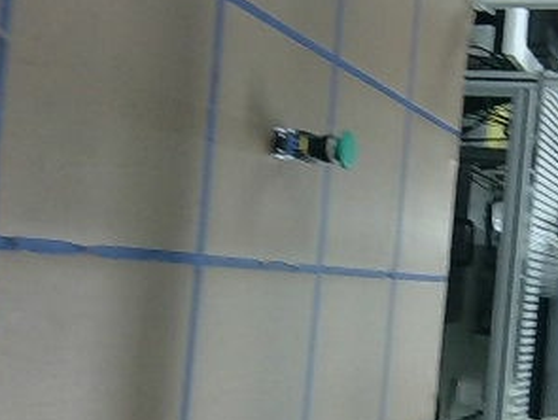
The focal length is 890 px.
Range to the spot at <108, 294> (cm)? about 69.8 cm
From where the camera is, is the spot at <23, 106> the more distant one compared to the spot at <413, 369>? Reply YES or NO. NO
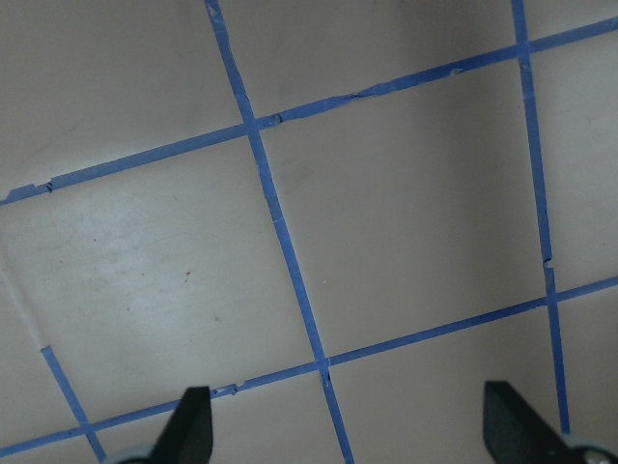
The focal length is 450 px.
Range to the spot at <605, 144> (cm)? about 40.6 cm
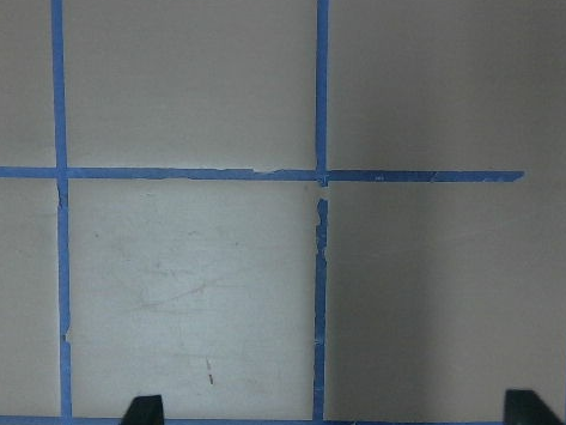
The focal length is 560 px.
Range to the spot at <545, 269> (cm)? about 51.5 cm
